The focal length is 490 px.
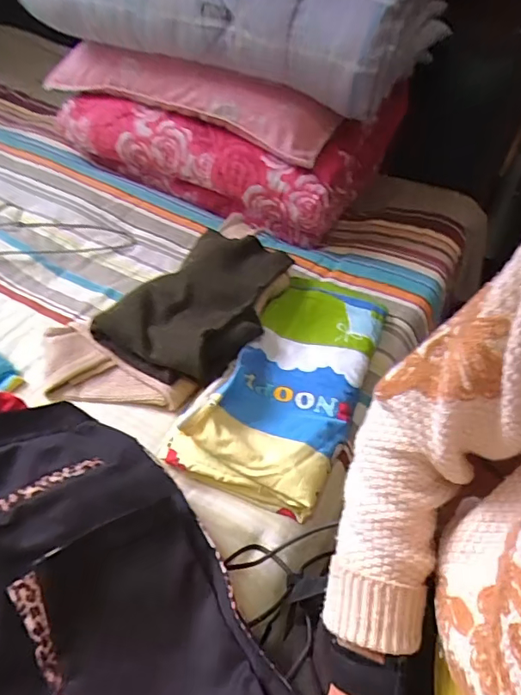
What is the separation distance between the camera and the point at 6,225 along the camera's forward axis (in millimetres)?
856

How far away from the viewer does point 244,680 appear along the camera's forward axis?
1.283 ft

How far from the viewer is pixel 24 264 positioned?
796mm

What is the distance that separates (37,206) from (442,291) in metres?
0.729

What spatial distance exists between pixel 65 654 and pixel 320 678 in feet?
0.689

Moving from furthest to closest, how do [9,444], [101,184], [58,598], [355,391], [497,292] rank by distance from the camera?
[101,184], [355,391], [9,444], [58,598], [497,292]

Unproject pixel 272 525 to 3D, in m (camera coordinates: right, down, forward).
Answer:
(0.014, 0.195, 0.538)

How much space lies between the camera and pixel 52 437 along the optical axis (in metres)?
0.525

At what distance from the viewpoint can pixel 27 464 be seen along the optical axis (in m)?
0.490

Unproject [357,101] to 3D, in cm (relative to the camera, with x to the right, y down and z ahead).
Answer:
(15.0, -38.0, 76.0)

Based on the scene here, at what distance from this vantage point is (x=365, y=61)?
2.179 ft

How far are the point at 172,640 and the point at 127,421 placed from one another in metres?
0.263

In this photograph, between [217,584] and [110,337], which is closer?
[217,584]

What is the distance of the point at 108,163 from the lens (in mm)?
974

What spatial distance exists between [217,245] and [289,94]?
268 mm

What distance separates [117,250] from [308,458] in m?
0.509

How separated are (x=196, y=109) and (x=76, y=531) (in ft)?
2.260

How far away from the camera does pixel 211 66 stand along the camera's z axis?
2.570 ft

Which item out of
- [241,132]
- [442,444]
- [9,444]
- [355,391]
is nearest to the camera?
[442,444]

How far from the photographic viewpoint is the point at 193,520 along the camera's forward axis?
18.55 inches

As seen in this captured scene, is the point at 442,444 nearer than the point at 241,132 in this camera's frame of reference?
Yes

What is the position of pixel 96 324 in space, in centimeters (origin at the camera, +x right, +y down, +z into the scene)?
(-21.7, -3.0, 64.9)
